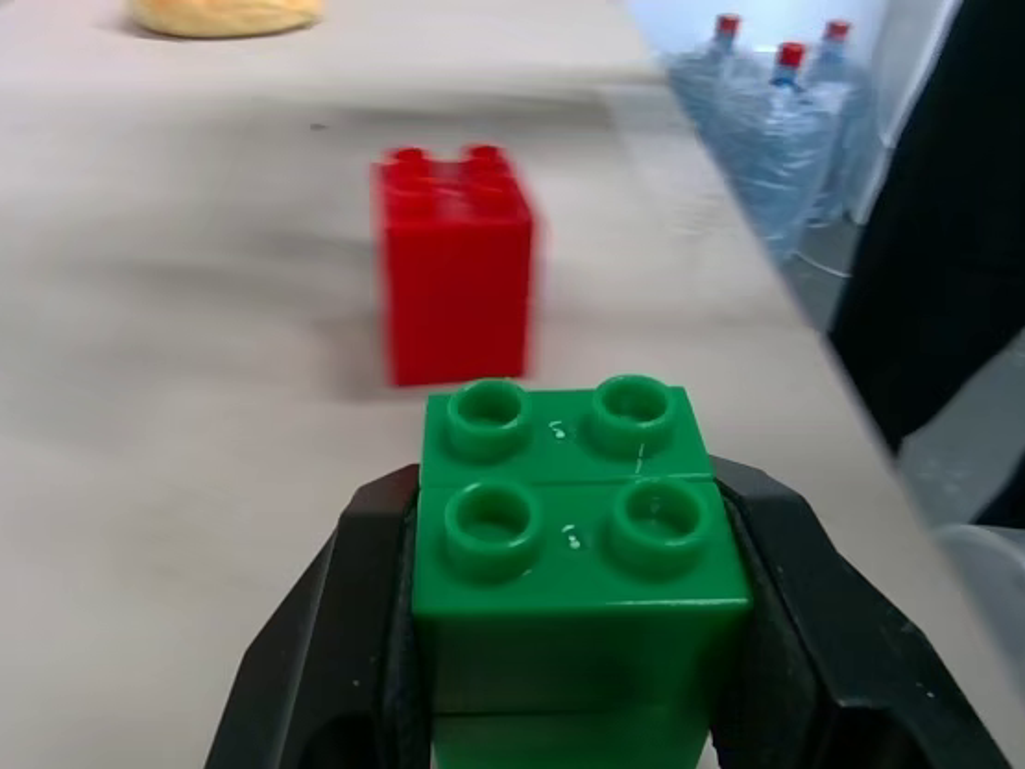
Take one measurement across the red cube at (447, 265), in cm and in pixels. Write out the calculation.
Actual size ≈ 2.9 cm
Edges: (382, 269), (535, 260)
Size in pixels = sqrt((535 - 382)^2 + (269 - 260)^2) = 153 px
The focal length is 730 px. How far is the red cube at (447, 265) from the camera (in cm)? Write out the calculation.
Depth = focal length * actual size / size in pixels = 730 * 2.9 / 153 = 13.8 cm
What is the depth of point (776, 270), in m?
0.200
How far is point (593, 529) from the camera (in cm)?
7.3
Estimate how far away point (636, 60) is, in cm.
34.9
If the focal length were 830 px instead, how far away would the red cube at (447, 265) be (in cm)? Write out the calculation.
Depth = focal length * actual size / size in pixels = 830 * 2.9 / 153 = 15.7 cm
